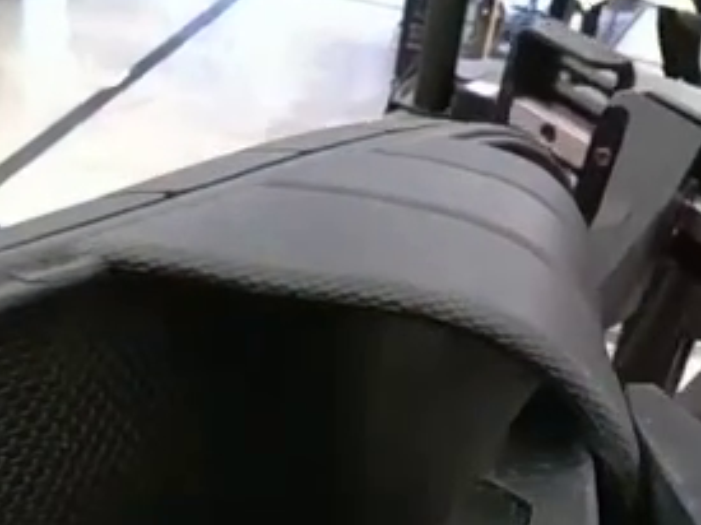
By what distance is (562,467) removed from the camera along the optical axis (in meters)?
0.076

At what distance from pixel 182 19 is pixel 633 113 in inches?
177.28

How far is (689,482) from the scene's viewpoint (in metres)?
0.071

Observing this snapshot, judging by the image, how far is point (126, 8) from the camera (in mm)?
4479

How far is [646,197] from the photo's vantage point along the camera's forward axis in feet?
0.668

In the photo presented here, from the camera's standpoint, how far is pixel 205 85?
12.300ft

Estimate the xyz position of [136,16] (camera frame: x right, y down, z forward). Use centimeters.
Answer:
(-101.6, -120.8, 438.0)

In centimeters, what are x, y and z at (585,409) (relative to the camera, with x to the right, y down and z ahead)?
(2.5, 1.6, 8.6)

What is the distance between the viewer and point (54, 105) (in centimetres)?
334.4

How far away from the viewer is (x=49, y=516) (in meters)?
0.154

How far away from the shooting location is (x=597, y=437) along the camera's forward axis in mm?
82

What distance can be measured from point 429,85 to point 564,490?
95.7 centimetres

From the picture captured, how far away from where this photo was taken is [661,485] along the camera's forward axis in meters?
0.074

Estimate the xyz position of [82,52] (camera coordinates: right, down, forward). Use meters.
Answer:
(-1.107, -0.898, 3.853)
